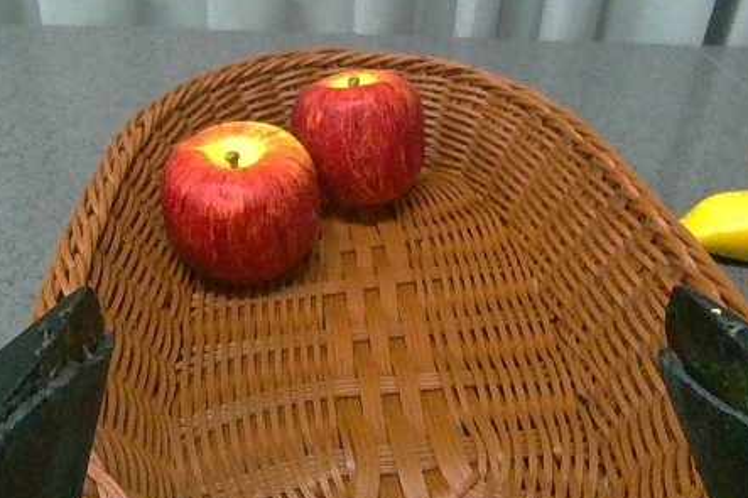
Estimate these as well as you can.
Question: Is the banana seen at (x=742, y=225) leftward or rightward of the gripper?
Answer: Pretty sure it's right.

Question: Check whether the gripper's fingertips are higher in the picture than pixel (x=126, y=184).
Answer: No.

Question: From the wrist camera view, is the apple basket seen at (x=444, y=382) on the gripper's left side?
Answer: No.

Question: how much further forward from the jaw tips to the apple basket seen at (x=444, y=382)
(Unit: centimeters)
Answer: That'd be 10.7 cm.

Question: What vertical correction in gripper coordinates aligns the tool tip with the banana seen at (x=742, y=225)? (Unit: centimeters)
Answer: Shift 13.2 cm down.

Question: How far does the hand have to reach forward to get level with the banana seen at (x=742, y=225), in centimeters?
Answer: Estimated 19.9 cm.

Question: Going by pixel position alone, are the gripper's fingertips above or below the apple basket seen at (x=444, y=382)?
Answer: In the picture, the gripper's fingertips are above the apple basket seen at (x=444, y=382).

